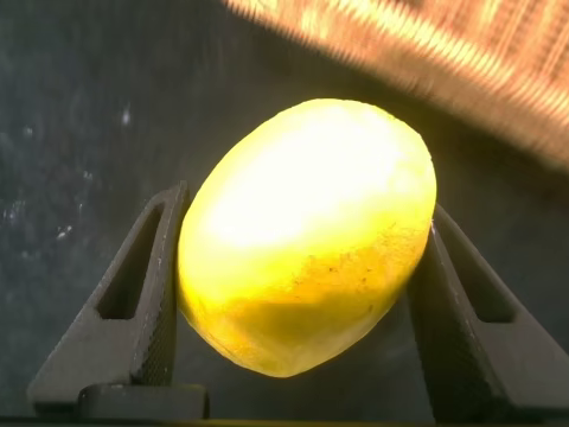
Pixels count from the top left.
**what is distance of the yellow lemon @ (x=308, y=237) to the camera**
roughly 9 cm

**If I'm looking through this camera, how far away is pixel (x=85, y=237)?**
roughly 21 cm

**Please report the distance between the lens and pixel (x=369, y=136).**
roughly 10 cm

**Camera distance of pixel (x=232, y=37)?**
roughly 19 cm

**Give the depth of pixel (x=360, y=393) relative to the camera.**
roughly 25 cm

